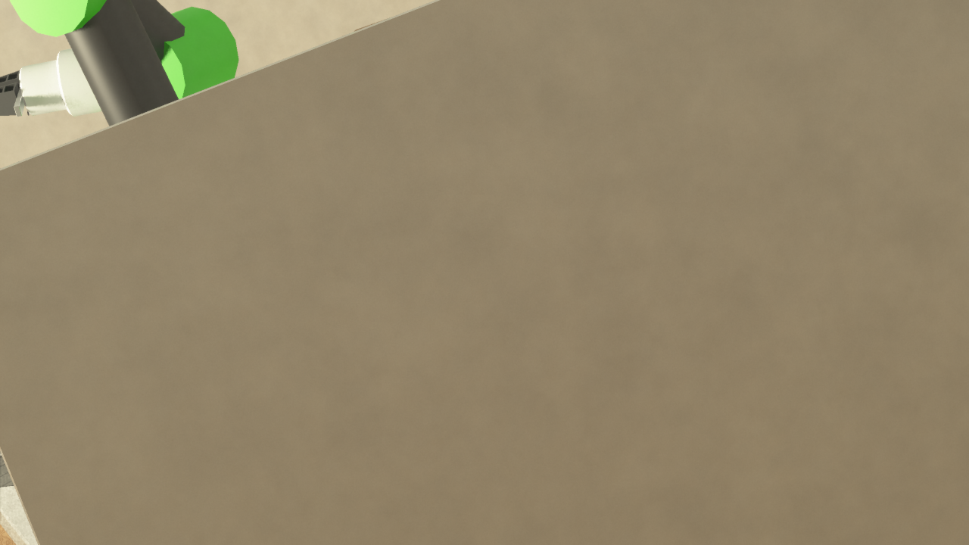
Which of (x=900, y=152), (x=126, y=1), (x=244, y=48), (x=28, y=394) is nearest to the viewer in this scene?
(x=28, y=394)

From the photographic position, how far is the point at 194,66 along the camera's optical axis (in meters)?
2.83

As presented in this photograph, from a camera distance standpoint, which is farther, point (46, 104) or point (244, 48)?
point (244, 48)

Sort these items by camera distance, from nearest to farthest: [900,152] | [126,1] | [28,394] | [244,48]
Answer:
[28,394] → [900,152] → [126,1] → [244,48]

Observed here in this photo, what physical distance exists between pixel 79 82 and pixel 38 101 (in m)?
0.05

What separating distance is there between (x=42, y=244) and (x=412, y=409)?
29.6 centimetres

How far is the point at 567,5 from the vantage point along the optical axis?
6.250 feet

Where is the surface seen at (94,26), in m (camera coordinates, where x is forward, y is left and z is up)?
(2.707, 0.409, 0.257)

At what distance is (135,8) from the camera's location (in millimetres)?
2761

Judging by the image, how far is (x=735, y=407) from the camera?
1.97 meters

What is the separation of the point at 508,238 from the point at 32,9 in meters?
0.98

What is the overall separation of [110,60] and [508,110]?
0.92m

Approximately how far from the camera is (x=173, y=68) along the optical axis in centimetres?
281.3

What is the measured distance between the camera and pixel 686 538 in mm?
1960

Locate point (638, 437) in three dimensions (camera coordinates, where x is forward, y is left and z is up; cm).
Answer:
(194.3, -11.6, -12.4)

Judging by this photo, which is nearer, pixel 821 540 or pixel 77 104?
pixel 821 540

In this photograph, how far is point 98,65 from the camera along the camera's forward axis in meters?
2.72

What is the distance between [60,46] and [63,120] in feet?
0.54

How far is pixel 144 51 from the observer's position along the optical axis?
8.947ft

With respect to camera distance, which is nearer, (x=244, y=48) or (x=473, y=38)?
(x=473, y=38)

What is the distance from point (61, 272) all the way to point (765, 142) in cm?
54.0

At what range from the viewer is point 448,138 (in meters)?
1.88

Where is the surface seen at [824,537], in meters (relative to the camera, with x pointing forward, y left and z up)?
(1.994, -0.262, -0.204)
